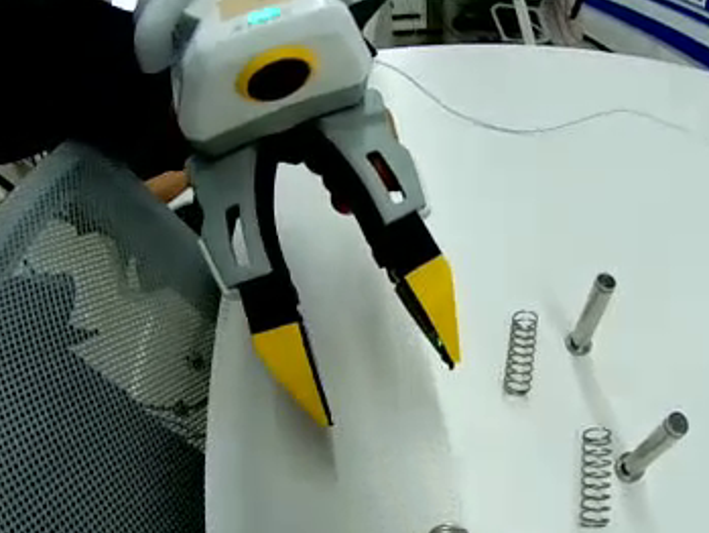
Checking pixel [423, 92] against pixel [344, 133], the farther from the camera turns out to be pixel [423, 92].
Pixel [569, 481] lies at roughly 173 mm from the camera.
Measured point to point, pixel [222, 127] and pixel [344, 133] are 54 mm apart.
